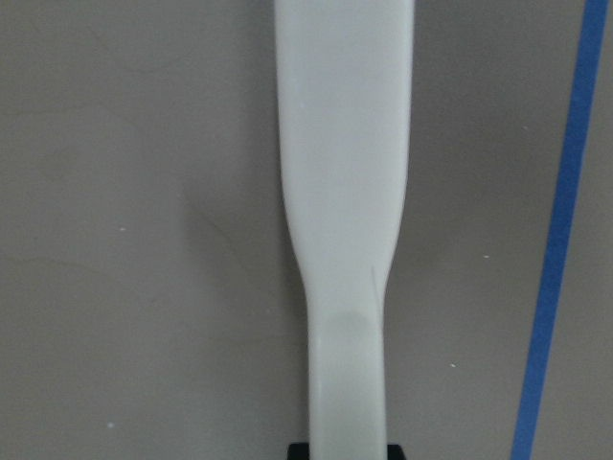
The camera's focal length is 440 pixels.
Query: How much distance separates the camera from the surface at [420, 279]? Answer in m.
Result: 0.212 meters
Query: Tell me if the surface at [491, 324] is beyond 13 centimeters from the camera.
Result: Yes
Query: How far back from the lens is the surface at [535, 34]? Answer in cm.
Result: 19.4 centimeters
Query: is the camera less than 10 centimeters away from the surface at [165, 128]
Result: No
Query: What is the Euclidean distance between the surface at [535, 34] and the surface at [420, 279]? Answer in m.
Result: 0.120 meters
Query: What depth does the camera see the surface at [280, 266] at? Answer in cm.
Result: 21.4 centimeters
